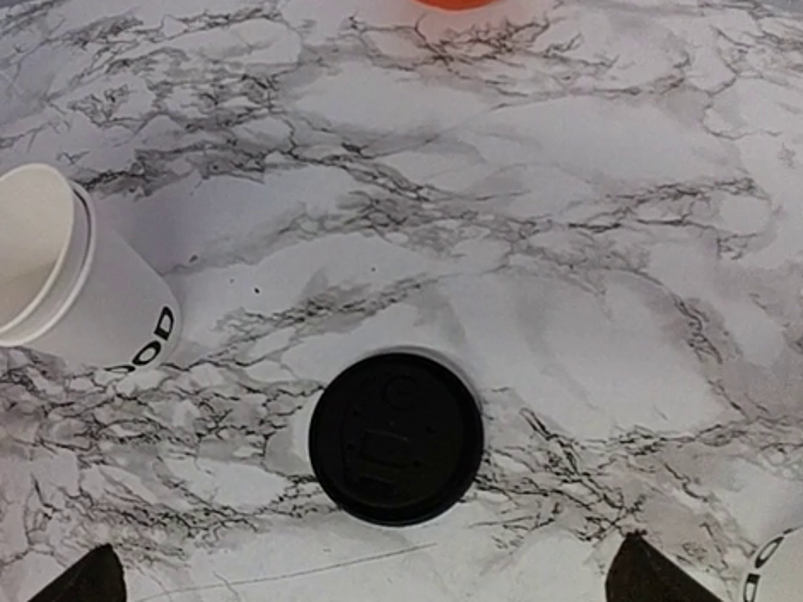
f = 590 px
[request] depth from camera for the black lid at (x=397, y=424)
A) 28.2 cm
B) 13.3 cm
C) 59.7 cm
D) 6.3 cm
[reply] A
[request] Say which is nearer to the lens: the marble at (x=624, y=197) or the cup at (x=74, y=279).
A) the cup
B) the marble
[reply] A
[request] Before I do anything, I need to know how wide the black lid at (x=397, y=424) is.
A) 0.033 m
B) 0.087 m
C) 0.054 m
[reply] B
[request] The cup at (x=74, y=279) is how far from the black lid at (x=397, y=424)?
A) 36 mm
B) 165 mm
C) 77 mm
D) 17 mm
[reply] B
